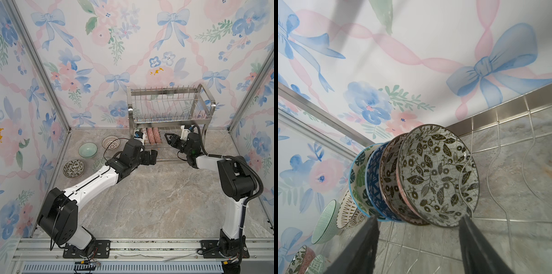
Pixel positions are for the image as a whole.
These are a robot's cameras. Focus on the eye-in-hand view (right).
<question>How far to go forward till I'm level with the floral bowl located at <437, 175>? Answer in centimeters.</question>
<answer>12.0 centimeters in the pointing direction.</answer>
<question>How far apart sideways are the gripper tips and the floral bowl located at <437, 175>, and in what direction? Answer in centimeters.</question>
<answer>3.0 centimeters to the right.</answer>
